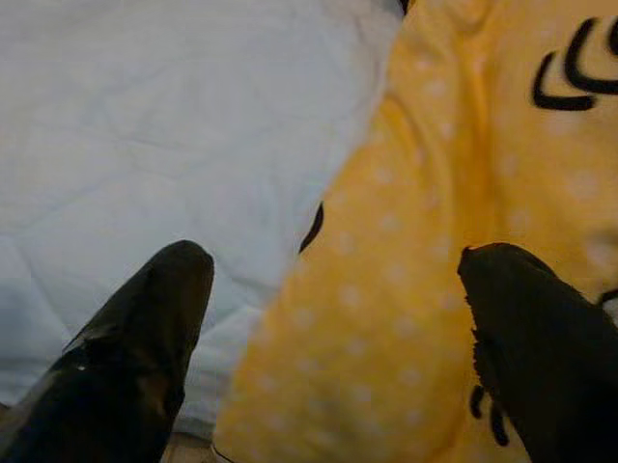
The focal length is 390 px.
Which has the larger depth value, pixel <509, 247> or pixel <154, 230>? Tell me briefly. Comparing pixel <154, 230> and pixel <509, 247>, the more distant object is pixel <154, 230>.
Estimate depth: pixel <141, 249>. Tell me briefly. The depth of pixel <141, 249> is 9 in.
Does pixel <131, 444> or pixel <183, 311> sit farther from the camera? Tell me briefly. Between pixel <183, 311> and pixel <131, 444>, the one that lies farther from the camera is pixel <183, 311>.
